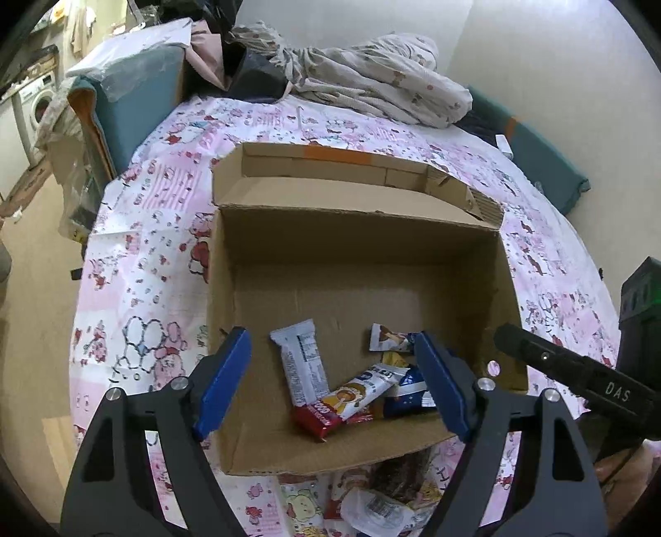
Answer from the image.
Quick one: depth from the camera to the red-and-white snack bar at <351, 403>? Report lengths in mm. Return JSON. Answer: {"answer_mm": 192}
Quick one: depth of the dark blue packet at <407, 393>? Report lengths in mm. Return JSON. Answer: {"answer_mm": 213}
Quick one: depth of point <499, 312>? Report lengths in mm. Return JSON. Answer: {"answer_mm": 235}
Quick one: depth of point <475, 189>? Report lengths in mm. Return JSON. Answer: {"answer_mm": 284}
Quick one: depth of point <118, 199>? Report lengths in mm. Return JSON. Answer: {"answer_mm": 302}
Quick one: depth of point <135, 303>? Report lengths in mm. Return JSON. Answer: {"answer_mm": 232}
